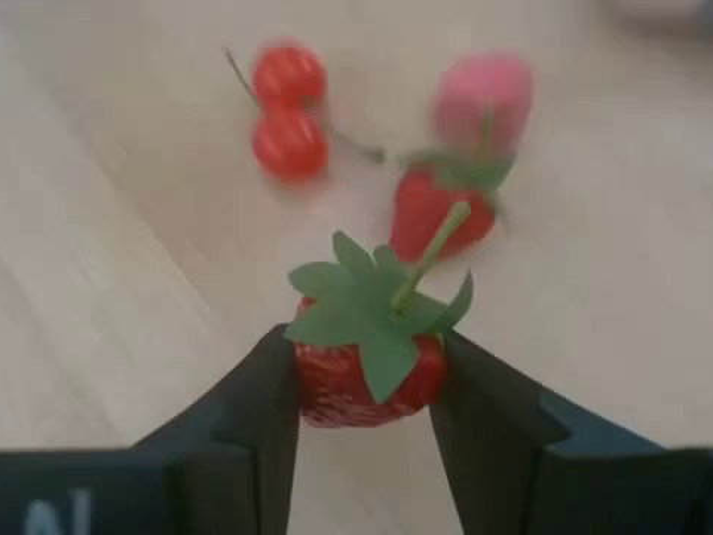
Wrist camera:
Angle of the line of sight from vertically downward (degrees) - 13 degrees
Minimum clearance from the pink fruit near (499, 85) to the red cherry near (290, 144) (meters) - 0.040 meters
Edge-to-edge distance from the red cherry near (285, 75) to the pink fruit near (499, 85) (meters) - 0.039 meters
